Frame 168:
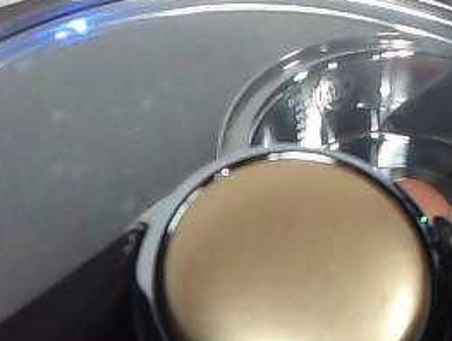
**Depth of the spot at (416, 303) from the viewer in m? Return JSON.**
{"result_m": 0.100}

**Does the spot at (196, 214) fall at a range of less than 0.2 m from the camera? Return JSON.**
{"result": true}

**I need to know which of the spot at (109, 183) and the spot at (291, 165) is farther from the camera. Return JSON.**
{"result": "spot at (109, 183)"}

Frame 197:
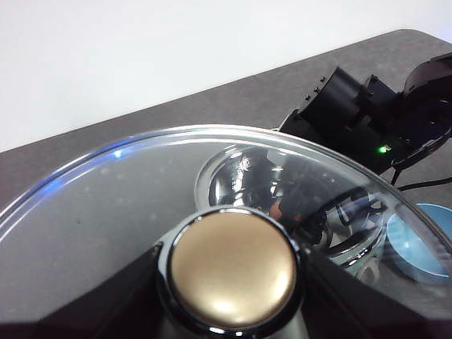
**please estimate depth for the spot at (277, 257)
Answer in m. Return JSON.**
{"result_m": 0.103}

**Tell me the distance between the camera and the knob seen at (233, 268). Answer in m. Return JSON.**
{"result_m": 0.100}

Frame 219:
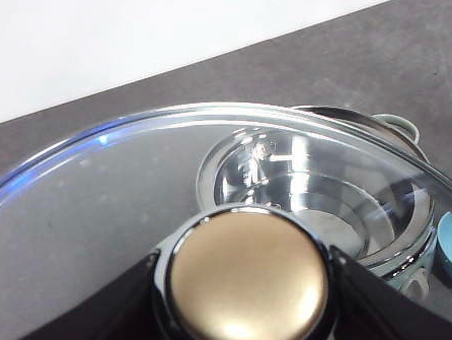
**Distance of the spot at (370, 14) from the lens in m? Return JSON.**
{"result_m": 0.999}

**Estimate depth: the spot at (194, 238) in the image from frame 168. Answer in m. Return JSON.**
{"result_m": 0.106}

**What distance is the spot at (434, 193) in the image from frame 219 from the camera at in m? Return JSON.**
{"result_m": 0.185}

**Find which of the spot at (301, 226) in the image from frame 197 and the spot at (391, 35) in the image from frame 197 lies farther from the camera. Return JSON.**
{"result": "spot at (391, 35) in the image from frame 197"}

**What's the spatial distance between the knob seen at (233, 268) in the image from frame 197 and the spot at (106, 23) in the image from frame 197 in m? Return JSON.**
{"result_m": 0.763}

